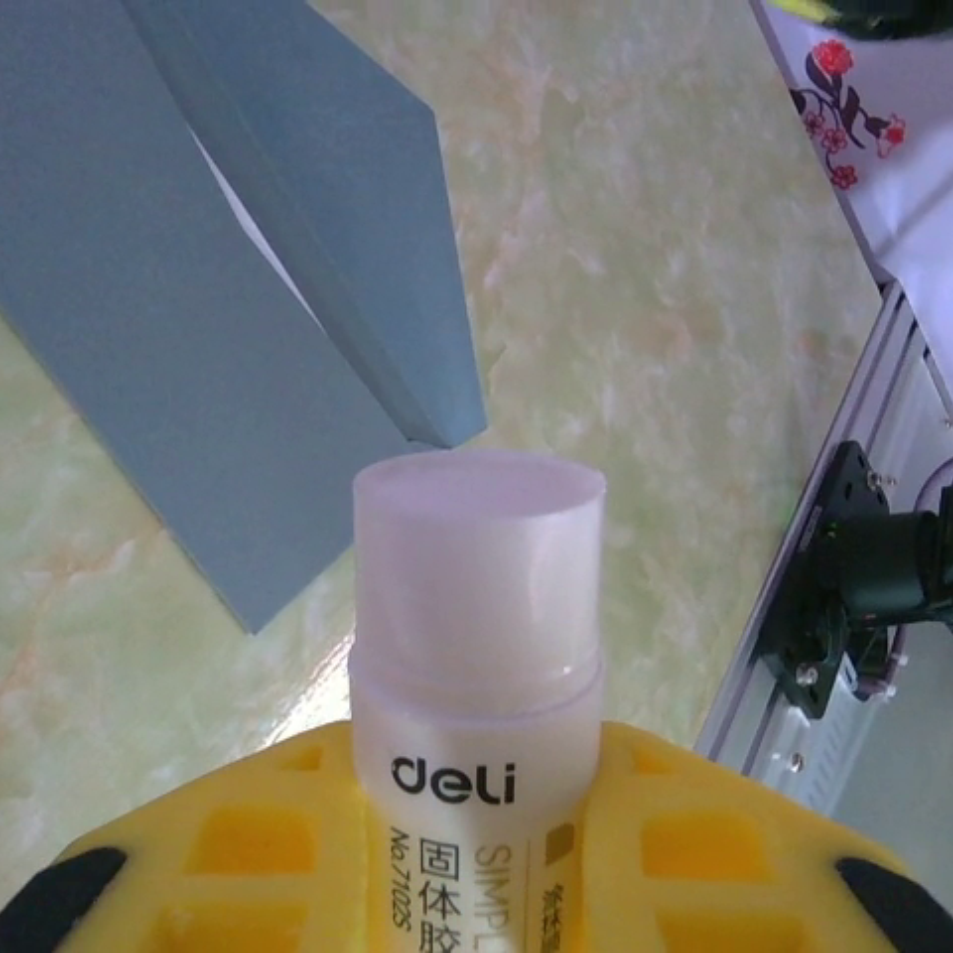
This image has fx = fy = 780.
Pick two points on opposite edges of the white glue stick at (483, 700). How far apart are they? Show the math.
Physical span ≈ 2.3 cm
Opposite edges: (350, 699), (602, 702)
Apparent span = √((602 - 350)² + (702 - 699)²) = 252 px
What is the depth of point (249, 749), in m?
0.245
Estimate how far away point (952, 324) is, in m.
0.682
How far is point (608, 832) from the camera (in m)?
0.068
